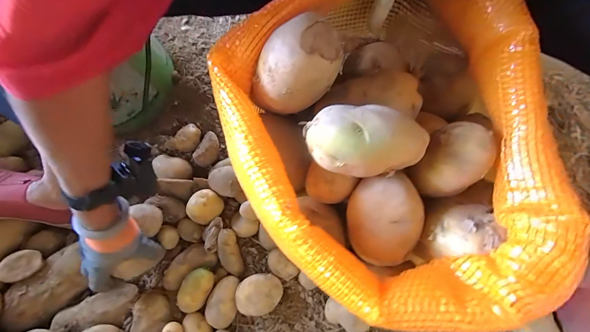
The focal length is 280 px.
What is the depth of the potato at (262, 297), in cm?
43.4
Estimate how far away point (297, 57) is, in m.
0.18
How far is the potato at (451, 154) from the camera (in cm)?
21.7
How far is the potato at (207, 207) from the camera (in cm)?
46.7
